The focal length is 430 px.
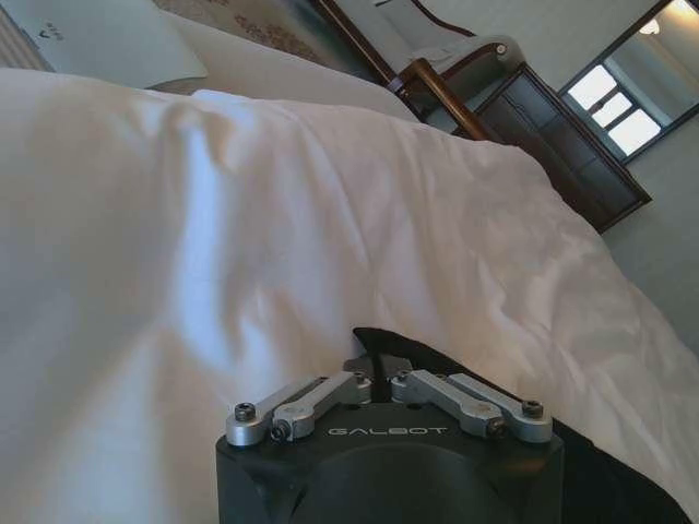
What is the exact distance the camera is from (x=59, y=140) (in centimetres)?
13.9

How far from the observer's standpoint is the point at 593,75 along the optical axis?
2.890 metres

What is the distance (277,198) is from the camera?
0.209 m

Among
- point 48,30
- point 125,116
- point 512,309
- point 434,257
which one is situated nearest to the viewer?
point 125,116

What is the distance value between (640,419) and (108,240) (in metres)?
0.497

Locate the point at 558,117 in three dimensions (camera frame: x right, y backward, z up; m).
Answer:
(1.283, -2.656, 0.939)

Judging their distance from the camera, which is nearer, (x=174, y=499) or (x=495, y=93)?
(x=174, y=499)

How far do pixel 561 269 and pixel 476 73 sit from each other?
2.457 m

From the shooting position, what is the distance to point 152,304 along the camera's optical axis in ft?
0.525

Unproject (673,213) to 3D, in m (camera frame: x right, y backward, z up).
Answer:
(2.160, -2.873, 0.372)

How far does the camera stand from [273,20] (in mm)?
2581

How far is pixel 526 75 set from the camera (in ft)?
8.804

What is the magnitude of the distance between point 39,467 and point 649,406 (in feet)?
1.904

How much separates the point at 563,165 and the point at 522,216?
2.325m

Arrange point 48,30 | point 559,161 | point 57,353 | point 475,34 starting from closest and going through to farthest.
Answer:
point 57,353 < point 48,30 < point 559,161 < point 475,34

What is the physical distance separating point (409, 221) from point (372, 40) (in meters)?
2.894

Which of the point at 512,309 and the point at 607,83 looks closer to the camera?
the point at 512,309

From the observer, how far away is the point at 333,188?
24.5cm

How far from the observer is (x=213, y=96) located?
0.263 m

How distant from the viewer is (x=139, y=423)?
0.139 metres

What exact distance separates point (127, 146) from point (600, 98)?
3448 mm

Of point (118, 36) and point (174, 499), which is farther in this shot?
point (118, 36)

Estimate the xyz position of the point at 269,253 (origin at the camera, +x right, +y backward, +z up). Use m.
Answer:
(-0.038, -0.197, 0.007)
